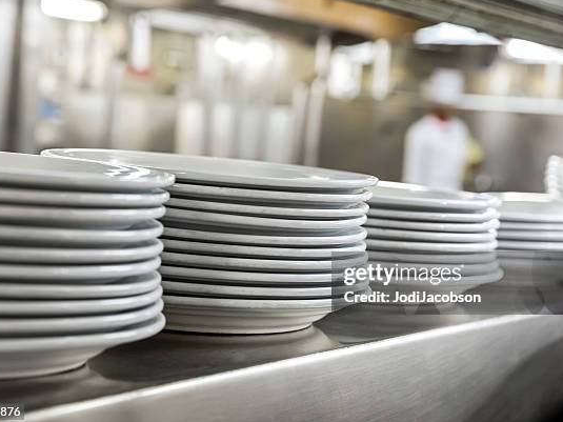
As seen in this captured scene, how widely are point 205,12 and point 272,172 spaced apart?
144 inches

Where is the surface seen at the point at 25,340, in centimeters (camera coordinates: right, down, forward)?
(-18, 9, 54)

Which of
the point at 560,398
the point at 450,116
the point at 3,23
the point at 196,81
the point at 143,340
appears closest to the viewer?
the point at 143,340

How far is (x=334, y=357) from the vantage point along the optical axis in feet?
2.47

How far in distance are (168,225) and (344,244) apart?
0.62ft

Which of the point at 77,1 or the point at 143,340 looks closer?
the point at 143,340

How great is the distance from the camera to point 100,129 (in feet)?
13.1

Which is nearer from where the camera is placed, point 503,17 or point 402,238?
point 402,238

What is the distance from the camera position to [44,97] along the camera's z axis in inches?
145

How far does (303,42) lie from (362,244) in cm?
468

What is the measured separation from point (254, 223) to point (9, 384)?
261mm

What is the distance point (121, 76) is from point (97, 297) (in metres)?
3.66

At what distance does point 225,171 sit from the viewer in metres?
0.88

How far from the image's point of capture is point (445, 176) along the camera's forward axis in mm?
5963

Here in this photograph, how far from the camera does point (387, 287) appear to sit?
0.96 metres

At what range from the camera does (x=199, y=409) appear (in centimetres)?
63

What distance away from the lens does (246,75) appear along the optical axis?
4.85 meters

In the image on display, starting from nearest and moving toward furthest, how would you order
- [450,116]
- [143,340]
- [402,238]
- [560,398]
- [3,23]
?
1. [143,340]
2. [402,238]
3. [560,398]
4. [3,23]
5. [450,116]

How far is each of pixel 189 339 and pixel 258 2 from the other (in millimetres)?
3701

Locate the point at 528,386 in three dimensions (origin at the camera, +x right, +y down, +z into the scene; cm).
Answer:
(34, 24, 104)

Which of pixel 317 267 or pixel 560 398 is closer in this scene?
pixel 317 267

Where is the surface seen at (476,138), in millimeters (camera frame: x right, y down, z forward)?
(1636, -610, 6420)

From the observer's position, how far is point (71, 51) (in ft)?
12.4
